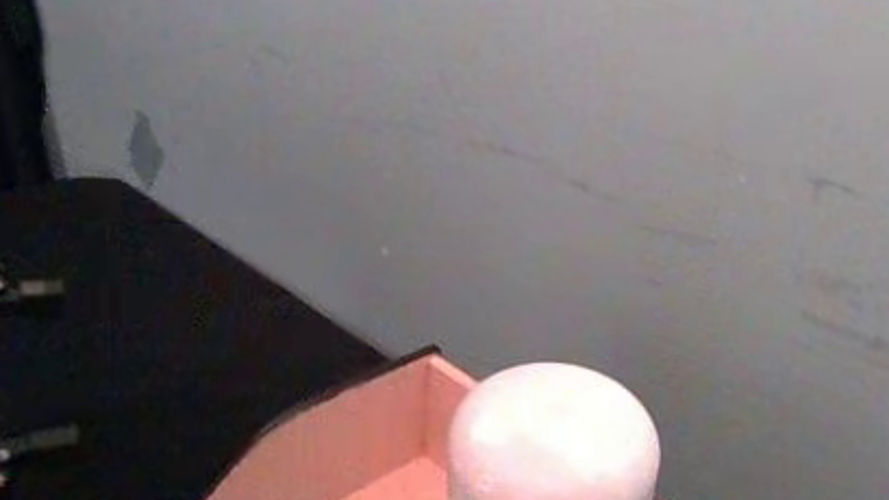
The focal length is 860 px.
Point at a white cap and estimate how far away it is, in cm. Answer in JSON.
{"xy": [555, 446], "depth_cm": 12.3}
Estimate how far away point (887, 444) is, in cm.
36.6
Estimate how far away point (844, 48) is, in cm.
32.7
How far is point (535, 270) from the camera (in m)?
0.482
